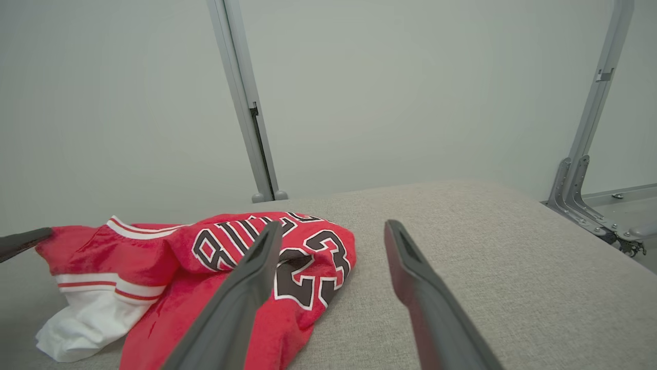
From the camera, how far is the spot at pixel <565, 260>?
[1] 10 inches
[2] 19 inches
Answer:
1
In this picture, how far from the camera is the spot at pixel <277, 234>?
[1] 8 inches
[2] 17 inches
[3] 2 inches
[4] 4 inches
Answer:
4
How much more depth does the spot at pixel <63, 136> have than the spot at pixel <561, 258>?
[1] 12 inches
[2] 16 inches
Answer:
2
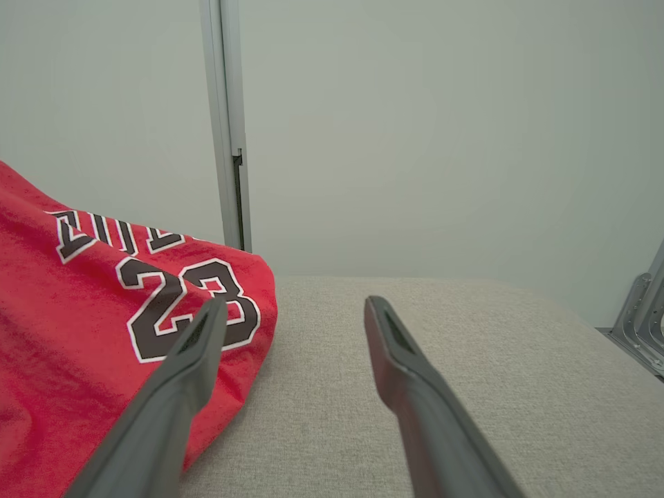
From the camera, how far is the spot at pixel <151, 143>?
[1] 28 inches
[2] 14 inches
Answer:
1
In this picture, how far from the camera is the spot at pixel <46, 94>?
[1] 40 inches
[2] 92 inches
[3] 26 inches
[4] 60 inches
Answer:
3
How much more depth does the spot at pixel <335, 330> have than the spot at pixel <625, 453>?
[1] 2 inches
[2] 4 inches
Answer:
2
